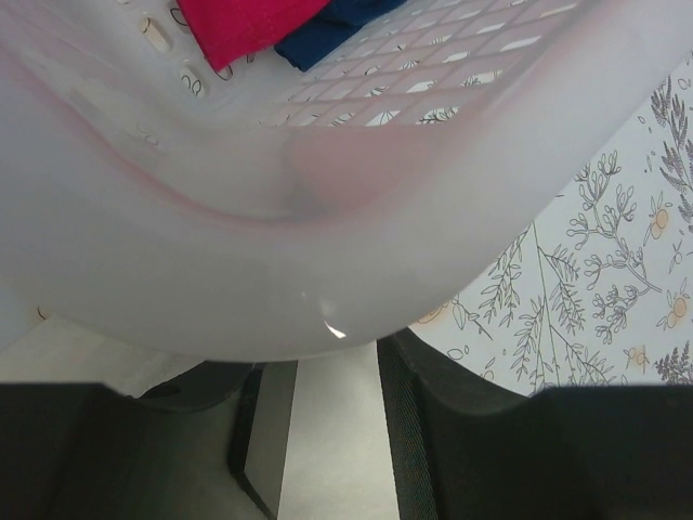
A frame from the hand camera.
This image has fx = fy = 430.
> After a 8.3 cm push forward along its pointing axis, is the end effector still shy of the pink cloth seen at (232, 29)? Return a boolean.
false
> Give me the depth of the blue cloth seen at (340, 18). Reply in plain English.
Its depth is about 13.4 cm.
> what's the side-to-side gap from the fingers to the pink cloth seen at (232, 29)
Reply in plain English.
Estimate: 2.9 cm left.
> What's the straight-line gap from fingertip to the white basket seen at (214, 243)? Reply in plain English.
That's about 11.3 cm.
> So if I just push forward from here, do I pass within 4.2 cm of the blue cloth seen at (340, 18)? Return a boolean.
false
